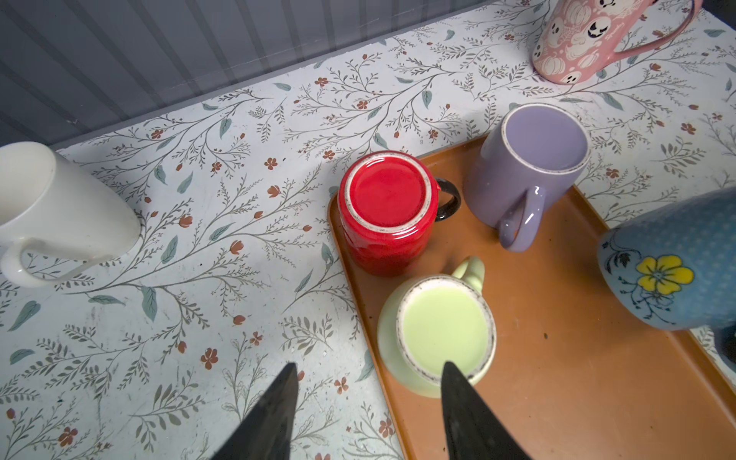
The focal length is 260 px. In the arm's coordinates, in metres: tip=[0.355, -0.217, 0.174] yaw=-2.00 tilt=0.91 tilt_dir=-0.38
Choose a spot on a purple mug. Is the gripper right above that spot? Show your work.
Purple mug: pixel (535, 152)
Spot straight below the gripper: (375, 370)
Gap right in the picture ≈ 0.138 m
Gap up in the picture ≈ 0.152 m
Picture right, in the arm's axes = (cos(yaw), sin(yaw)) = (cos(-2.00), sin(-2.00)) = (-0.416, -0.909)
Picture up, in the arm's axes = (-sin(yaw), cos(yaw)) = (0.909, -0.416)
Move = gap right · picture right + gap up · picture up = 0.138 · (-0.416, -0.909) + 0.152 · (0.909, -0.416) = (0.081, -0.189) m
Goal = tip + move = (0.355, -0.217) + (0.081, -0.189) = (0.436, -0.406) m
Length of the move = √(0.081² + (-0.189)²) = 0.206 m
Lined up (within 0.02 m)? 0.206 ≥ 0.02, so no
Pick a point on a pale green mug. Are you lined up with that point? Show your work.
Pale green mug: pixel (435, 321)
Spot straight below the gripper: (375, 370)
Gap right in the picture ≈ 0.038 m
Gap up in the picture ≈ 0.026 m
Picture right, in the arm's axes = (cos(yaw), sin(yaw)) = (cos(-2.00), sin(-2.00)) = (-0.416, -0.909)
Picture up, in the arm's axes = (-sin(yaw), cos(yaw)) = (0.909, -0.416)
Move = gap right · picture right + gap up · picture up = 0.038 · (-0.416, -0.909) + 0.026 · (0.909, -0.416) = (0.008, -0.045) m
Goal = tip + move = (0.355, -0.217) + (0.008, -0.045) = (0.363, -0.262) m
Length of the move = √(0.008² + (-0.045)²) = 0.046 m
Lined up (within 0.02 m)? 0.046 ≥ 0.02, so no
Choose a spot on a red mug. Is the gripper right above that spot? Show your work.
Red mug: pixel (389, 187)
Spot straight below the gripper: (375, 370)
Gap right in the picture ≈ 0.015 m
Gap up in the picture ≈ 0.125 m
Picture right, in the arm's axes = (cos(yaw), sin(yaw)) = (cos(-2.00), sin(-2.00)) = (-0.416, -0.909)
Picture up, in the arm's axes = (-sin(yaw), cos(yaw)) = (0.909, -0.416)
Move = gap right · picture right + gap up · picture up = 0.015 · (-0.416, -0.909) + 0.125 · (0.909, -0.416) = (0.107, -0.066) m
Goal = tip + move = (0.355, -0.217) + (0.107, -0.066) = (0.462, -0.283) m
Length of the move = √(0.107² + (-0.066)²) = 0.126 m
Lined up (within 0.02 m)? 0.126 ≥ 0.02, so no
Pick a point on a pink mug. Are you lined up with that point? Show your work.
Pink mug: pixel (586, 29)
Spot straight below the gripper: (375, 370)
Gap right in the picture ≈ 0.253 m
Gap up in the picture ≈ 0.330 m
Picture right, in the arm's axes = (cos(yaw), sin(yaw)) = (cos(-2.00), sin(-2.00)) = (-0.416, -0.909)
Picture up, in the arm's axes = (-sin(yaw), cos(yaw)) = (0.909, -0.416)
Move = gap right · picture right + gap up · picture up = 0.253 · (-0.416, -0.909) + 0.330 · (0.909, -0.416) = (0.195, -0.367) m
Goal = tip + move = (0.355, -0.217) + (0.195, -0.367) = (0.550, -0.584) m
Length of the move = √(0.195² + (-0.367)²) = 0.416 m
Lined up (within 0.02 m)? 0.416 ≥ 0.02, so no
